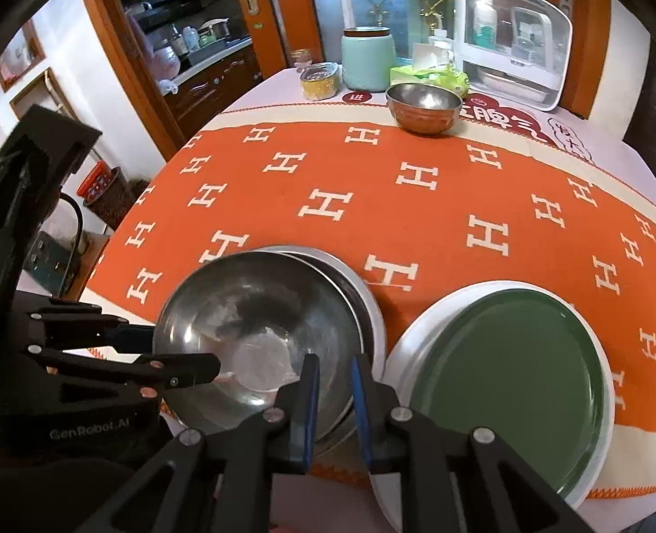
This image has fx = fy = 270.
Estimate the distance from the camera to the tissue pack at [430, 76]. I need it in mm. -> 363 mm
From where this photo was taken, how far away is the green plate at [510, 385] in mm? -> 136 mm
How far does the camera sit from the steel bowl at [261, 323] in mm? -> 181 mm
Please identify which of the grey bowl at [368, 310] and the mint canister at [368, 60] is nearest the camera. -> the grey bowl
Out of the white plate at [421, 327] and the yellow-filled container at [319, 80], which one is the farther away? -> the yellow-filled container
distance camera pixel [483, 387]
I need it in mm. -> 138 mm
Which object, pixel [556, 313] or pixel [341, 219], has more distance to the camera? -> pixel [341, 219]
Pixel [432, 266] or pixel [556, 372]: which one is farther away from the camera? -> pixel [432, 266]
